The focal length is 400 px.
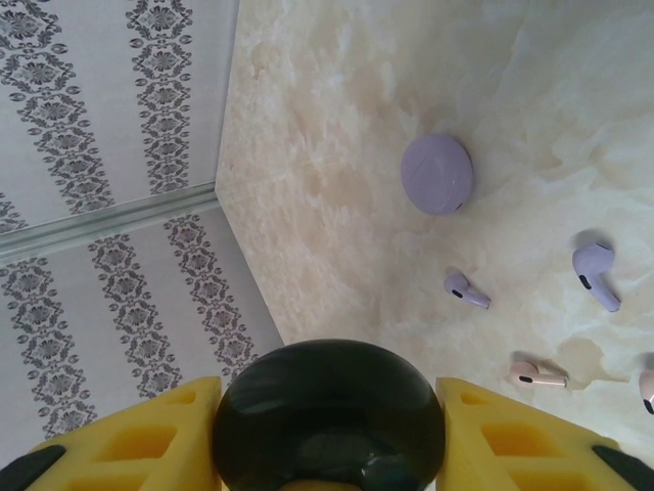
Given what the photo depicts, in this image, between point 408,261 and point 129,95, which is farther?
point 129,95

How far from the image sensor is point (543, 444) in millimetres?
69

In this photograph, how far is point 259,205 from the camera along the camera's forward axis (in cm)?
57.0

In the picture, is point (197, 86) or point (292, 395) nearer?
point (292, 395)

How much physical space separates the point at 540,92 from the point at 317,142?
0.723 ft

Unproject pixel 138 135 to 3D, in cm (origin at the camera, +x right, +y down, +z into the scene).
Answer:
(-28.0, -16.9, 59.2)

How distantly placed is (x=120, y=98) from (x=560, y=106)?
51.8cm

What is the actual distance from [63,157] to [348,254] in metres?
0.451

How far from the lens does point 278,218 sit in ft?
1.717

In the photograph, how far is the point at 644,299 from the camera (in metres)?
0.175

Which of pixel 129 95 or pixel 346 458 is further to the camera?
pixel 129 95

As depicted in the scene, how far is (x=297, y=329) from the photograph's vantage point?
599 mm

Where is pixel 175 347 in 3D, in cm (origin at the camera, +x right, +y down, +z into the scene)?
(-26.6, 17.0, 70.1)

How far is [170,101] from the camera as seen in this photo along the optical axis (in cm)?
55.9

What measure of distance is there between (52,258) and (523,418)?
2.635 feet

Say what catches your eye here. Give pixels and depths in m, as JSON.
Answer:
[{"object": "marbled counter", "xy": [388, 82], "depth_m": 0.268}, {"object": "glossy black round charging case", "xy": [327, 409], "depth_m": 0.072}]

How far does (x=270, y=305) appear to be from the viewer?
68.7 cm

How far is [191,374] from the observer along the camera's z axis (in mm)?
692
